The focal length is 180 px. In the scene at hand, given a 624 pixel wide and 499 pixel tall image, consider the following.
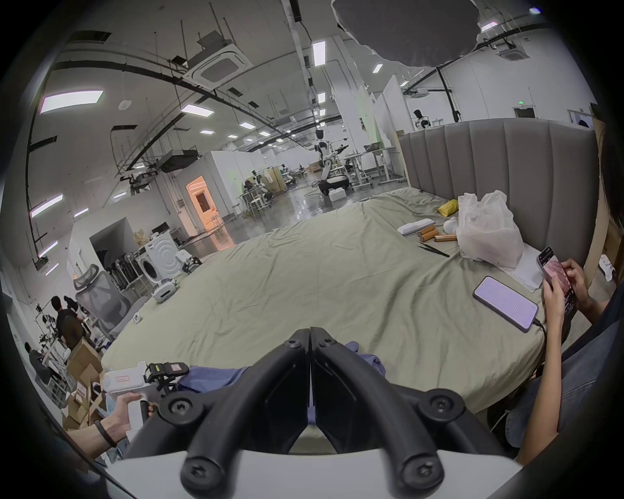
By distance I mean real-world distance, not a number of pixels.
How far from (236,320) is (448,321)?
56.7cm

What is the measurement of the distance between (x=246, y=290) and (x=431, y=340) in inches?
24.12

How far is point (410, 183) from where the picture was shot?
1.045 metres

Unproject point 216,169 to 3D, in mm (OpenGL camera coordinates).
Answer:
(-3637, 3090, -6027)

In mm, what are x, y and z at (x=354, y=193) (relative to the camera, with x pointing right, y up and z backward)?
(868, 1164, -3628)

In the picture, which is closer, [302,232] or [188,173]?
[302,232]

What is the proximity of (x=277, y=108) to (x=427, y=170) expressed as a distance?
25.771 ft

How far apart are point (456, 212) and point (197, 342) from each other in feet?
3.450

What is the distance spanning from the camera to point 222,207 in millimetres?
6659

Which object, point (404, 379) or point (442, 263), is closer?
point (404, 379)

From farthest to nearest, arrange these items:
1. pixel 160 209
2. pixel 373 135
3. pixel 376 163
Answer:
pixel 160 209, pixel 376 163, pixel 373 135

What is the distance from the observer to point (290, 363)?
0.073 metres

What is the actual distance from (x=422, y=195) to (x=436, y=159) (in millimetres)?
238

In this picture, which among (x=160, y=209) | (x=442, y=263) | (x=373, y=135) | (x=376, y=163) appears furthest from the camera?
(x=160, y=209)

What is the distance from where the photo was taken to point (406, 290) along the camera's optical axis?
40.0cm

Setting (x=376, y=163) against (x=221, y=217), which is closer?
(x=376, y=163)

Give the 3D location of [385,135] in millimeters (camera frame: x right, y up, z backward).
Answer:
(1490, 2332, -3115)

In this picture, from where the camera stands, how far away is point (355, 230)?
2.631ft

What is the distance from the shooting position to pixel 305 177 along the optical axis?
6678 mm

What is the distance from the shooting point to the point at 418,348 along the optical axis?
0.270 m

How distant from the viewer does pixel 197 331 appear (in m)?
0.522

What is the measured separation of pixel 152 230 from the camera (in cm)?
534.6

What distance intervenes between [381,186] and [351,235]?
10.607 feet
